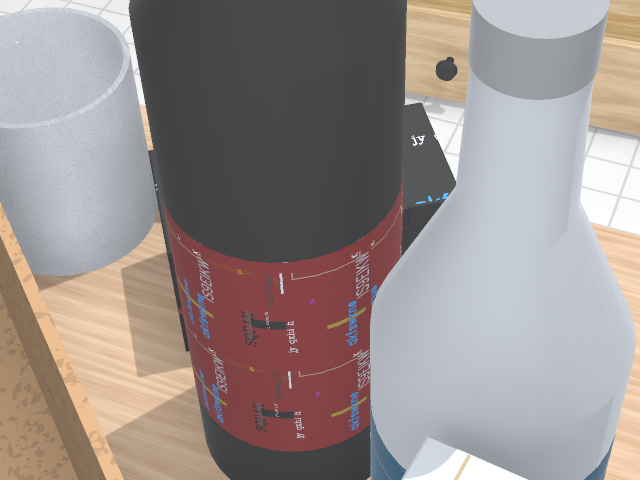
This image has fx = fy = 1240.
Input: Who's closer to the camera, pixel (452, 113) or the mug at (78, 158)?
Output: The mug at (78, 158).
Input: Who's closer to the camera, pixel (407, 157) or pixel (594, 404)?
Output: Pixel (594, 404).
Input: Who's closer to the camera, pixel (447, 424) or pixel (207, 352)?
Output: Pixel (447, 424).
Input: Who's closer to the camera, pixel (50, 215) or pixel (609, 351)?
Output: Pixel (609, 351).
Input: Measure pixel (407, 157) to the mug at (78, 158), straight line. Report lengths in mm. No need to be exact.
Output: 153 millimetres.
